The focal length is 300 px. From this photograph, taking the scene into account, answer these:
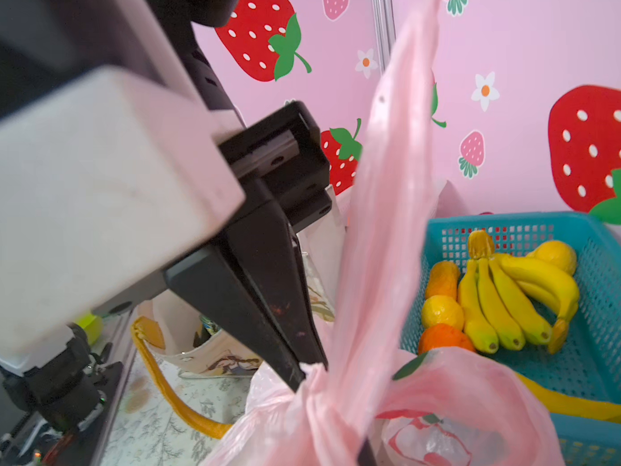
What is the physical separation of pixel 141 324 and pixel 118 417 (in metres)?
0.24

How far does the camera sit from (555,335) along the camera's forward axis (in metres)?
0.34

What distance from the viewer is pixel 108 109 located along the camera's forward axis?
1.38 inches

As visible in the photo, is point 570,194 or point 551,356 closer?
point 551,356

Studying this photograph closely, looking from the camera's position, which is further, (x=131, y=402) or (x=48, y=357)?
(x=131, y=402)

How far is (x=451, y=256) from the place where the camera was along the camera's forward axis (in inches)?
20.72

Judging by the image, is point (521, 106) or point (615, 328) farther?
point (521, 106)

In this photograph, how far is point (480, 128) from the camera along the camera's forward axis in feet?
1.86

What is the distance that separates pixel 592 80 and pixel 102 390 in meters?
0.86

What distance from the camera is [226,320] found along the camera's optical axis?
109 millimetres

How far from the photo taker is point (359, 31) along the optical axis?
72.5 cm

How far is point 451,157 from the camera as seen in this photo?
66.5 centimetres

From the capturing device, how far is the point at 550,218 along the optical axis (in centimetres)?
44.7

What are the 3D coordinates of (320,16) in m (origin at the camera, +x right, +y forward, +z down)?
(0.026, 0.693, -0.465)

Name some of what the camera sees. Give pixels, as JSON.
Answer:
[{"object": "white block", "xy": [60, 207]}]

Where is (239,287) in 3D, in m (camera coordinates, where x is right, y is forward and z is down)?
(-0.025, 0.108, 0.018)

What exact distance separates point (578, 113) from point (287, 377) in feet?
1.72

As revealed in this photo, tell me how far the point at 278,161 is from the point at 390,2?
0.78 metres
